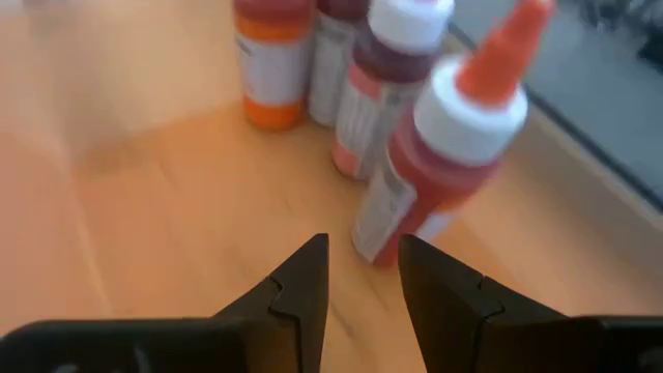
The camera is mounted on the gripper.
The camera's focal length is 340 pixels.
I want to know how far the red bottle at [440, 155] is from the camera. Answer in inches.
4.2 in
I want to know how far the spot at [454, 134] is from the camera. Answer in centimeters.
9.9 cm
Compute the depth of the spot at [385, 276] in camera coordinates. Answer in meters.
0.159 m
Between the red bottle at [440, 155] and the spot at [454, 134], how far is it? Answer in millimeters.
9 mm
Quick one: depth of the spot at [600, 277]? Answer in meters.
0.172 m
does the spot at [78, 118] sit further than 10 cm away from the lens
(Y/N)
Y
